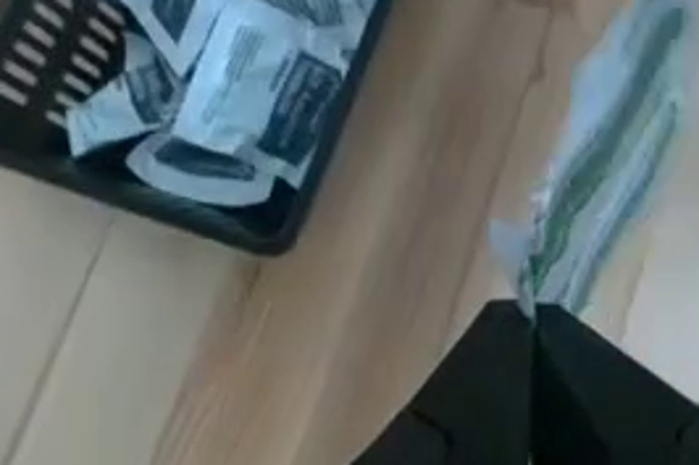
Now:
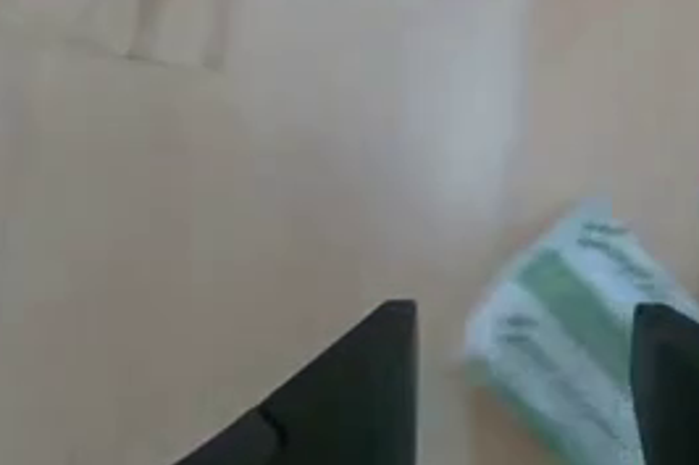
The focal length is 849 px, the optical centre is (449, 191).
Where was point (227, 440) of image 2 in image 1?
on the gripper
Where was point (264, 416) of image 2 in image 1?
on the gripper
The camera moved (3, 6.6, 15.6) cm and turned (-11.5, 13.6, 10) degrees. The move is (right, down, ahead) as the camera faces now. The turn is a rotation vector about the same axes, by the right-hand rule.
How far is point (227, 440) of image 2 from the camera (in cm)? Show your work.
Match in image 1: it moves with the camera, so can't triangulate
Depth ≈ 6.8 cm
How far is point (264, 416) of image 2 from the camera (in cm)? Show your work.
Match in image 1: it moves with the camera, so can't triangulate
Depth ≈ 7.2 cm
